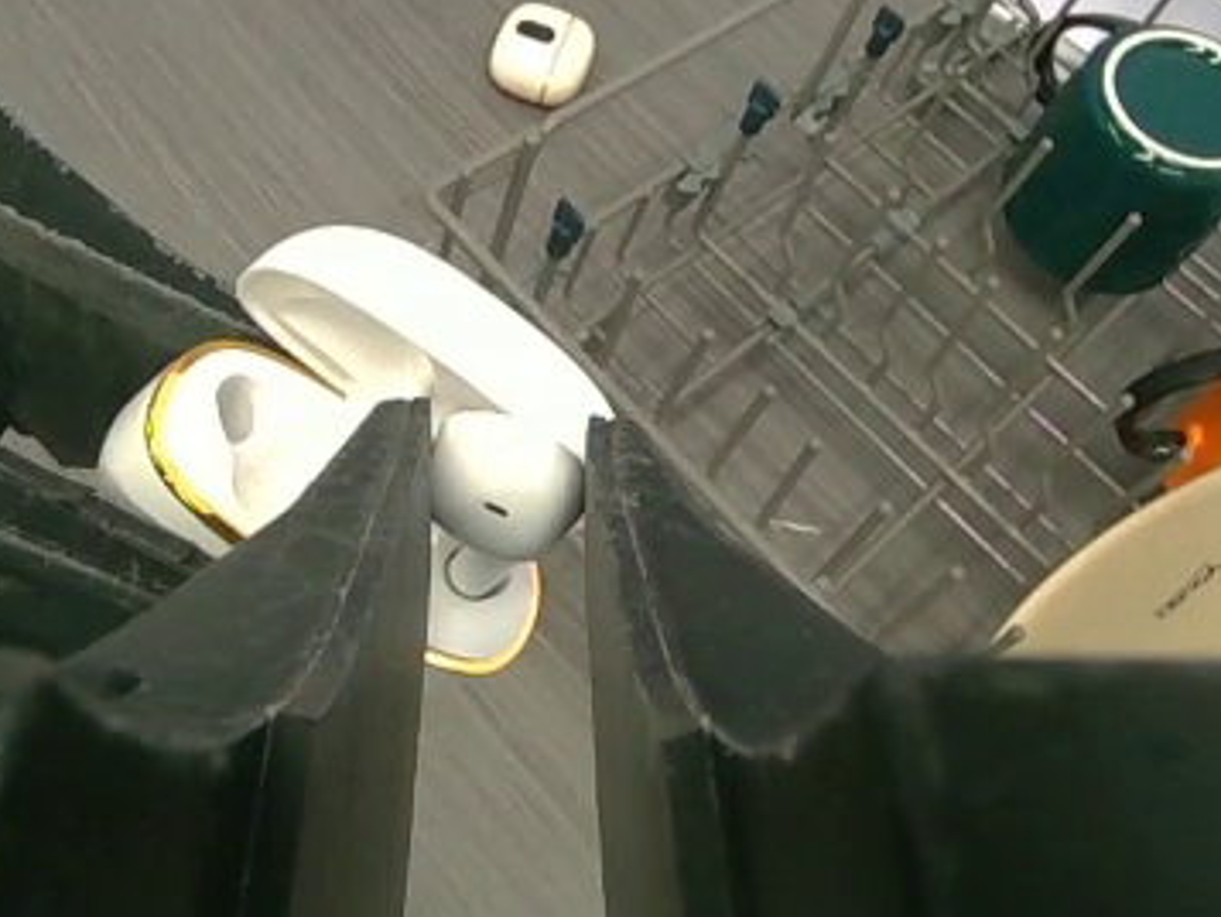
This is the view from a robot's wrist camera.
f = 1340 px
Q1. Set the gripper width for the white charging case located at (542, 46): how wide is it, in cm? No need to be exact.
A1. 4 centimetres

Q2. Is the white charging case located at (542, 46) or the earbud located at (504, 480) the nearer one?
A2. the earbud

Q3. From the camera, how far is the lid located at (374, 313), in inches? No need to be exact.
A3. 6 inches

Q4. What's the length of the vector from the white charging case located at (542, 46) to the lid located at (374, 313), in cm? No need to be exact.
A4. 48 centimetres

